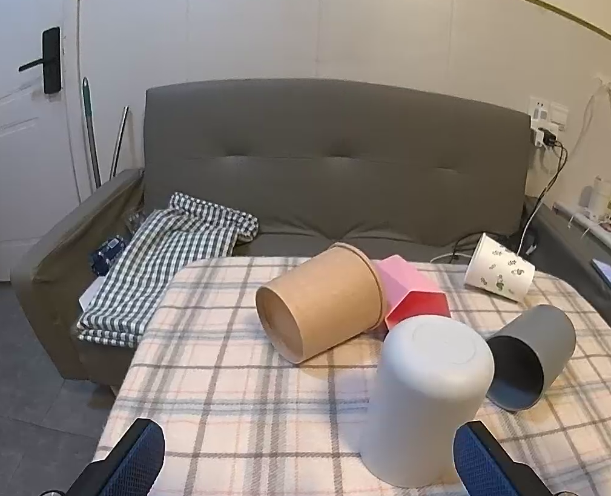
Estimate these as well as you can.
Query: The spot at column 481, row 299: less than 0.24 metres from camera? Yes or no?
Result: No
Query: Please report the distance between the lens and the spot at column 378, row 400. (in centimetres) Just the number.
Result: 19.9
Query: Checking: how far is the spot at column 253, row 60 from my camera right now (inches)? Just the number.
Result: 39.6
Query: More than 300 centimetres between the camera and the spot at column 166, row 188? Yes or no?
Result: No
